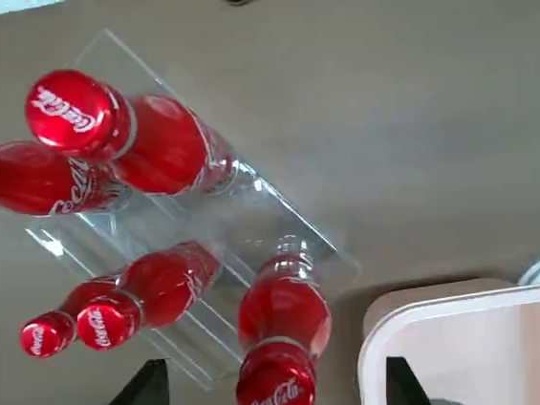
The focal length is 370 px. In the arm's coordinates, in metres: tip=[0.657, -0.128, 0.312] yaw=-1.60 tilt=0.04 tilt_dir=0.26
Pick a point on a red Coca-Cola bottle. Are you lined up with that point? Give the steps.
Red Coca-Cola bottle: at (36, 181)
Where the gripper would land: (280, 360)
Error right in the picture ≈ -0.166 m
Error up in the picture ≈ 0.082 m
Picture right, in the arm's axes = (cos(yaw), sin(yaw)) = (cos(-1.60), sin(-1.60)) = (-0.029, -1.000)
Picture up, in the arm's axes = (-sin(yaw), cos(yaw)) = (1.000, -0.029)
Move = error right · picture right + error up · picture up = -0.166 · (-0.029, -1.000) + 0.082 · (1.000, -0.029) = (0.087, 0.164) m
New position = tip + move = (0.657, -0.128) + (0.087, 0.164) = (0.744, 0.036) m
Length of the move = √(0.087² + 0.164²) = 0.186 m
Lined up (within 0.02 m)? 0.186 ≥ 0.02, so no
